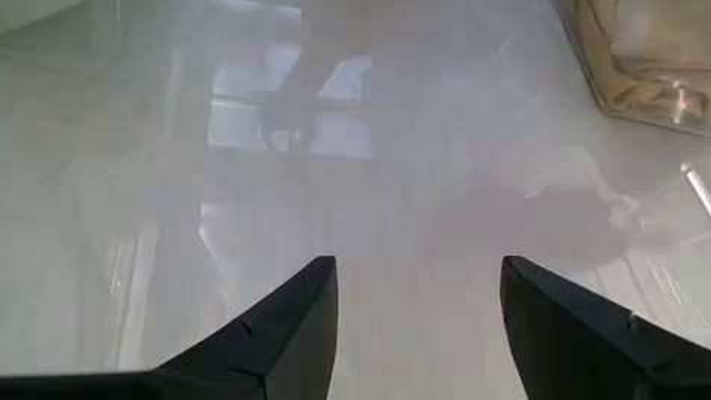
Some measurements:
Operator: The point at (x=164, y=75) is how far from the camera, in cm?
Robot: Roughly 30 centimetres.
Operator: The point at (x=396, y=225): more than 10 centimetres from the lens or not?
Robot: yes
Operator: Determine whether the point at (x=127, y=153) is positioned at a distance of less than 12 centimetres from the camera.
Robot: no
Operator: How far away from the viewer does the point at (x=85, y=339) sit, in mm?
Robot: Its depth is about 205 millimetres.
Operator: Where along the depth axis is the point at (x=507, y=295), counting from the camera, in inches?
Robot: The camera is 4 inches from the point at (x=507, y=295).
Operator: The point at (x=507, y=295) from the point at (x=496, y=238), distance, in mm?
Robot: 202 millimetres or so.
